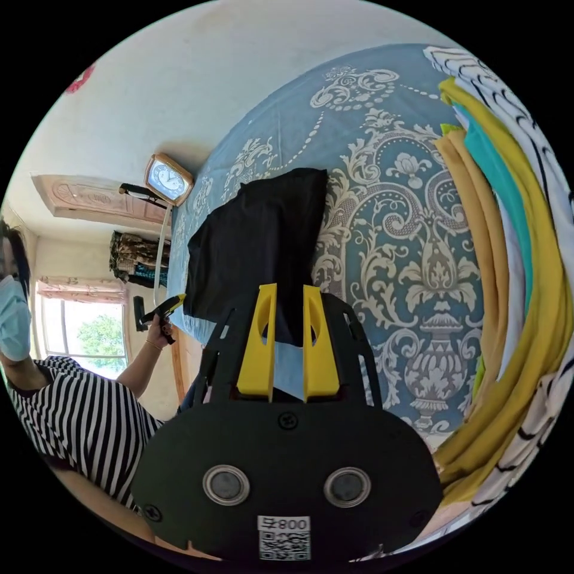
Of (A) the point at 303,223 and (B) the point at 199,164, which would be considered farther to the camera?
(B) the point at 199,164

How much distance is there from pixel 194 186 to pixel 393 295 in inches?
47.41

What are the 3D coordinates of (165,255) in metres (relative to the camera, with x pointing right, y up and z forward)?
(-1.776, 0.512, 2.009)

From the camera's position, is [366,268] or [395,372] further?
[366,268]

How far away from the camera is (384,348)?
169 millimetres

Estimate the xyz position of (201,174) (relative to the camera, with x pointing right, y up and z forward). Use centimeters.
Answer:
(-53.1, 70.7, 78.7)

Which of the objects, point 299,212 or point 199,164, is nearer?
point 299,212

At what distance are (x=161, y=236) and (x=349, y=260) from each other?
4.598 feet

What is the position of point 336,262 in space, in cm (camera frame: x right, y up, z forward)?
(6.7, 3.9, 22.4)

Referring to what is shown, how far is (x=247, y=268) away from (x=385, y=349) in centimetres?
29.9

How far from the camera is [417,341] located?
0.146 m

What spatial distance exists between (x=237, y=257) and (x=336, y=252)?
25.4 centimetres

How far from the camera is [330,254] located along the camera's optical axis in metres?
0.232

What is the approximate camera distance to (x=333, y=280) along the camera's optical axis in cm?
22.5

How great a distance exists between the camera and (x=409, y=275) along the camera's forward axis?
159 millimetres

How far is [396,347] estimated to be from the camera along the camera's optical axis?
0.527 feet

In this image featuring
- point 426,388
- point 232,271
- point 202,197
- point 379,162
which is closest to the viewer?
point 426,388

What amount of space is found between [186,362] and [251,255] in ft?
10.932

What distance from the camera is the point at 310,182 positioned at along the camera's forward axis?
9.60 inches

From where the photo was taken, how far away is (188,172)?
31.52 inches

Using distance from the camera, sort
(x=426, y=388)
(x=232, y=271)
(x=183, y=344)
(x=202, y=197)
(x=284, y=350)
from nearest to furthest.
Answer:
(x=426, y=388) < (x=284, y=350) < (x=232, y=271) < (x=202, y=197) < (x=183, y=344)

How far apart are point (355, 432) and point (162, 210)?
224.8cm

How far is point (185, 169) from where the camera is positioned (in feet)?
2.711
